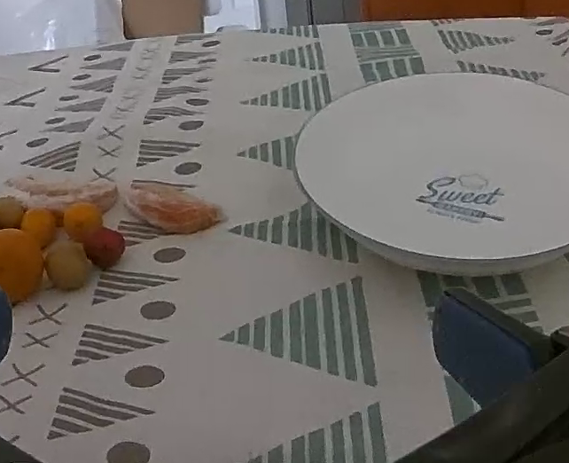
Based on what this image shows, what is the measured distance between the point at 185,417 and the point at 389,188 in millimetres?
196

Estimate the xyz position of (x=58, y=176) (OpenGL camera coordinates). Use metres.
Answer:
(-0.165, 0.038, -0.465)

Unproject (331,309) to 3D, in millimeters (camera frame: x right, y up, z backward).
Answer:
(24, -40, -338)

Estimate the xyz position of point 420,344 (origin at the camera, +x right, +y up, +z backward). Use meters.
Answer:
(0.066, -0.056, -0.316)

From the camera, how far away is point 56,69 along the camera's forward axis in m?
0.639

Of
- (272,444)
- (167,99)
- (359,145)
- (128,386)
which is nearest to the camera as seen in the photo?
(272,444)

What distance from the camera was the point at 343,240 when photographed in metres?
0.384

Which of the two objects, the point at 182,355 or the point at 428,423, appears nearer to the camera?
the point at 428,423

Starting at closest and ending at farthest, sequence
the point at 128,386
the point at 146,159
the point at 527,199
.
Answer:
the point at 128,386 → the point at 527,199 → the point at 146,159

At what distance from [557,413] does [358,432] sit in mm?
216

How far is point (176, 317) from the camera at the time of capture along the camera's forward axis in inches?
13.56

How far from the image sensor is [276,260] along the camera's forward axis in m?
0.373

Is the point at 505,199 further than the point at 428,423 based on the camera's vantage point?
Yes

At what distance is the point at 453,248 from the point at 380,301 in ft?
0.175

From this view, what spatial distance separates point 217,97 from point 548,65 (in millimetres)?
290

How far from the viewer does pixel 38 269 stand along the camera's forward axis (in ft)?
1.162

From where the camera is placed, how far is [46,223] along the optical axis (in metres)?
0.398

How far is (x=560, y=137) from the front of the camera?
1.325 ft

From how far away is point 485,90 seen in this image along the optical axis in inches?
17.57

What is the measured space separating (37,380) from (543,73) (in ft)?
1.490

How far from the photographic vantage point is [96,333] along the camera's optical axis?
0.338 m

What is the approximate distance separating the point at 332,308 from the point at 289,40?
0.370 metres

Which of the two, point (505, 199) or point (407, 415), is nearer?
point (407, 415)
